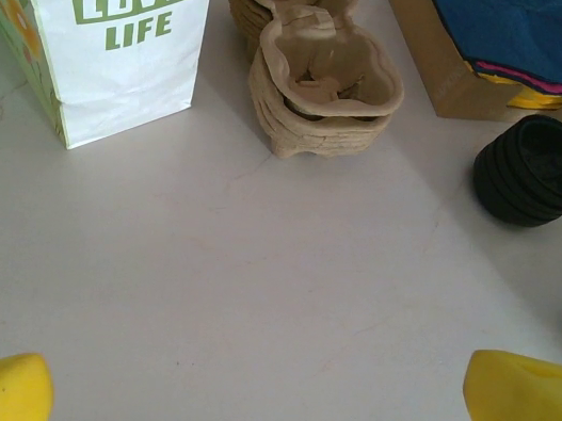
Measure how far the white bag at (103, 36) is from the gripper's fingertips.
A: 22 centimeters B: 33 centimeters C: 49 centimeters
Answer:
A: 22 centimeters
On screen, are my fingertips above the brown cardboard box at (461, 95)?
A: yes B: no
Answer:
B: no
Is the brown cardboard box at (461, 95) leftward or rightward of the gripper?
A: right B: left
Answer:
A: right
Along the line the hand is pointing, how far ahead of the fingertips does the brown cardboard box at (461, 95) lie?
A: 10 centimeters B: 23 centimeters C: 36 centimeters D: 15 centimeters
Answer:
C: 36 centimeters
